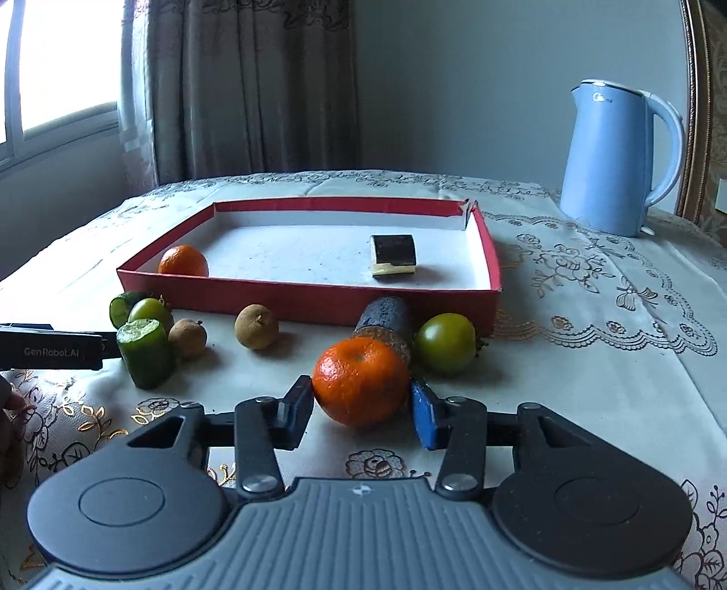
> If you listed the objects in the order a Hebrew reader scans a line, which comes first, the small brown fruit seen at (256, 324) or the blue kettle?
the blue kettle
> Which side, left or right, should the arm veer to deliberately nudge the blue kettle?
right
